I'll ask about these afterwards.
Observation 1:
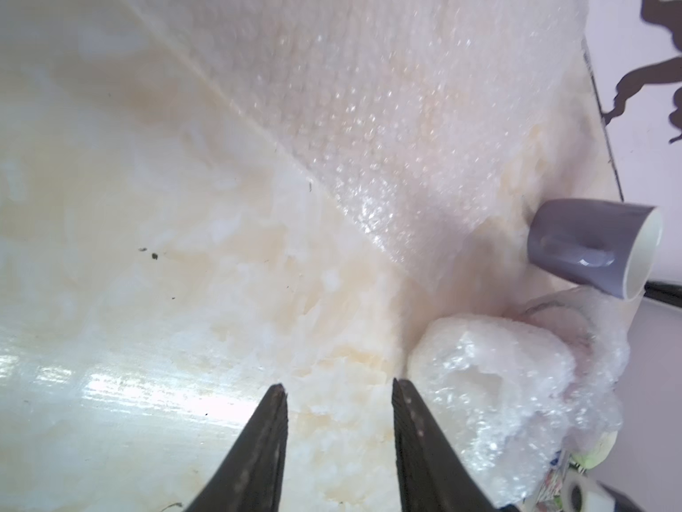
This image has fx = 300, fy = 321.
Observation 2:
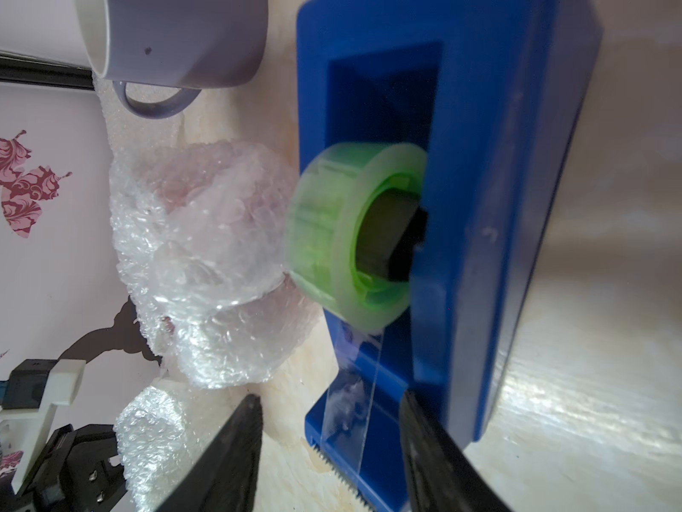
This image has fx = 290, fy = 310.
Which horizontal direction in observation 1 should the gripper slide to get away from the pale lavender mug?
left
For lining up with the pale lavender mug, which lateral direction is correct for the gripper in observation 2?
left
